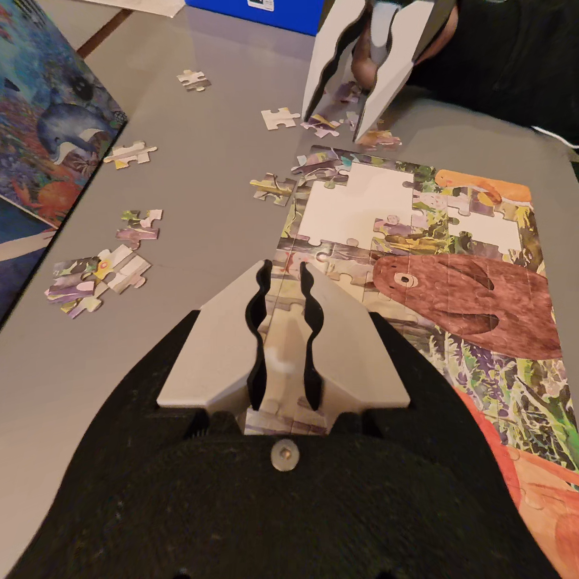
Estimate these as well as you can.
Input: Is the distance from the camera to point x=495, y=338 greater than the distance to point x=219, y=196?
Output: No.
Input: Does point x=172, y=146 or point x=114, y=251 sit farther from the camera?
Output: Point x=172, y=146.
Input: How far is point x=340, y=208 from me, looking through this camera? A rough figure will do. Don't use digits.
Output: Twenty-two centimetres.
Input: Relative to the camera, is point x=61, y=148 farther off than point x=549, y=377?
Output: Yes.
